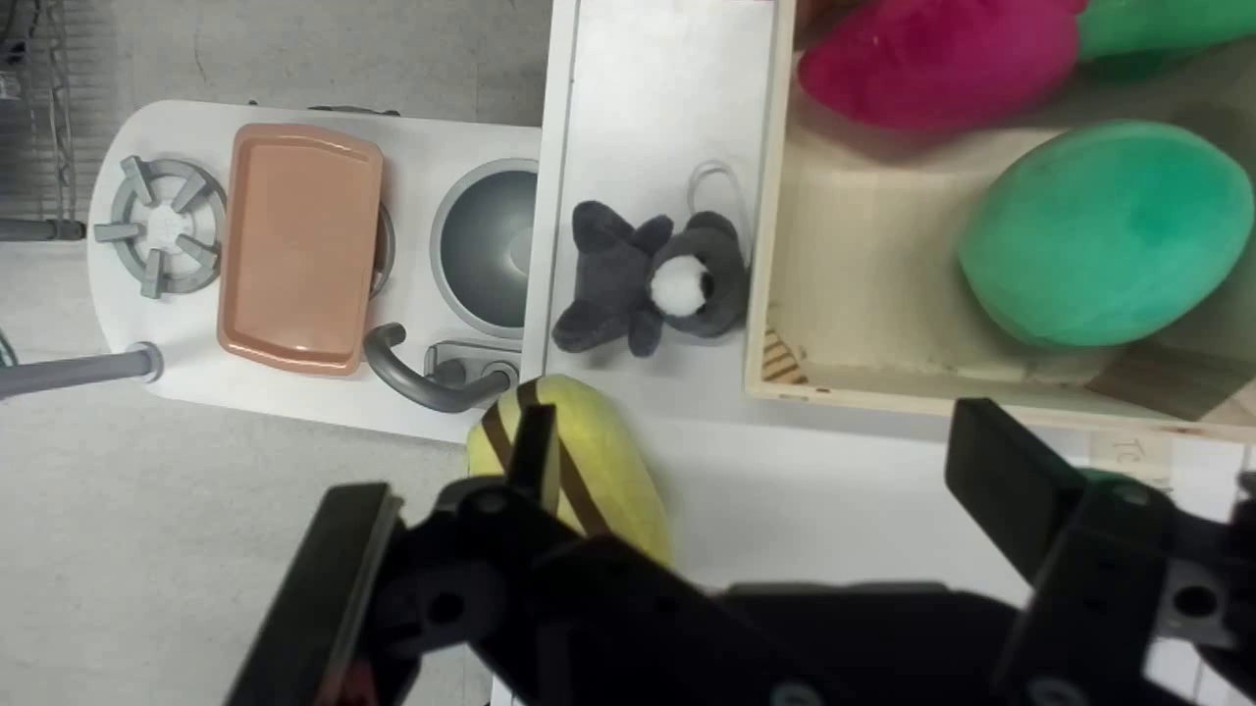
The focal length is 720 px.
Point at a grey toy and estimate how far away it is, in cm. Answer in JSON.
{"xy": [660, 277], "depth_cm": 22.1}
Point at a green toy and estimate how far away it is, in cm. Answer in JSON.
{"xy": [1105, 238], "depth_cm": 17.6}
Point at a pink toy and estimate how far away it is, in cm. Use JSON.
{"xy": [926, 65], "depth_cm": 18.9}
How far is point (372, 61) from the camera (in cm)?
108.0
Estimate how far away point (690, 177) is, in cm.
25.2
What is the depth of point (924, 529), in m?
0.25
